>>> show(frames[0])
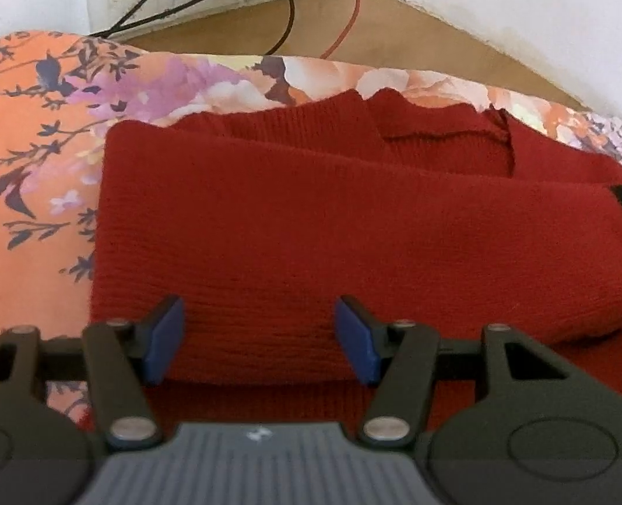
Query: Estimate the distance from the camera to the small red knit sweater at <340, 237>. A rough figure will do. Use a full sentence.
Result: The photo places the small red knit sweater at <340, 237> at a depth of 0.20 m.
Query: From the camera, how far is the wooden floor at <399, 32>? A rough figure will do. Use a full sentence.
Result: From where the picture was taken, the wooden floor at <399, 32> is about 0.47 m away.
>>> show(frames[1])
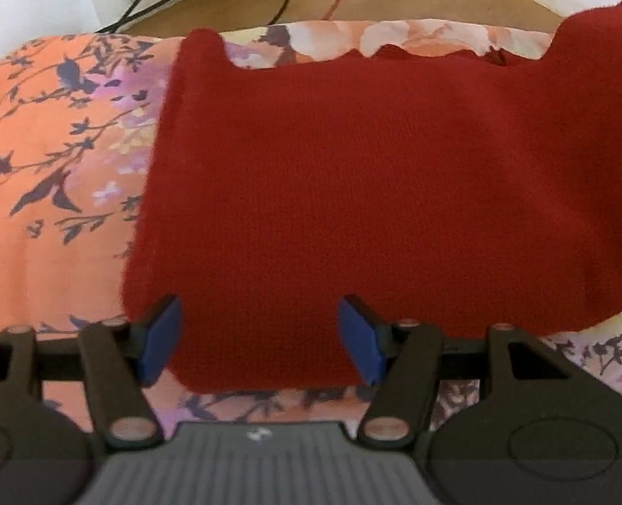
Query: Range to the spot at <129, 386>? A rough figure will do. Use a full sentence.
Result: The depth of the spot at <129, 386> is 0.07 m.
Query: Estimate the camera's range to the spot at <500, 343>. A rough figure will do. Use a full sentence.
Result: From the viewpoint of this photo, the spot at <500, 343> is 0.09 m away.
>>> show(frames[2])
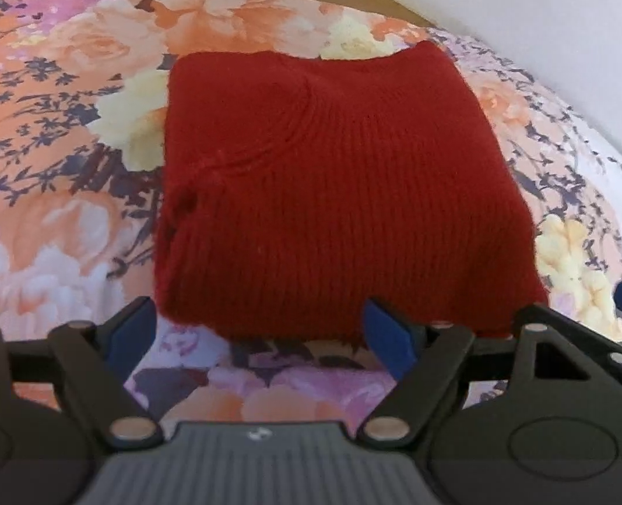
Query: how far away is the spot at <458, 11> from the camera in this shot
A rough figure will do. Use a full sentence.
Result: Looking through the camera, the spot at <458, 11> is about 0.53 m away.
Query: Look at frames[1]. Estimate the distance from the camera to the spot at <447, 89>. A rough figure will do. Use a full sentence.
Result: The distance between the lens and the spot at <447, 89> is 0.30 m.
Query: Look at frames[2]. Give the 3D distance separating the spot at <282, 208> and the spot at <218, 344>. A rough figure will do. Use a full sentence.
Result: distance from the spot at <282, 208> to the spot at <218, 344> is roughly 0.09 m
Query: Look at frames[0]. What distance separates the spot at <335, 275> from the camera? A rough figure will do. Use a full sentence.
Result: Seen from the camera, the spot at <335, 275> lies at a depth of 0.18 m.
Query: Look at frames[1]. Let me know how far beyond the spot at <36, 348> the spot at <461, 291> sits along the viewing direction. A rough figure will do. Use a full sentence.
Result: The spot at <461, 291> is more remote from the camera than the spot at <36, 348> by 0.13 m.
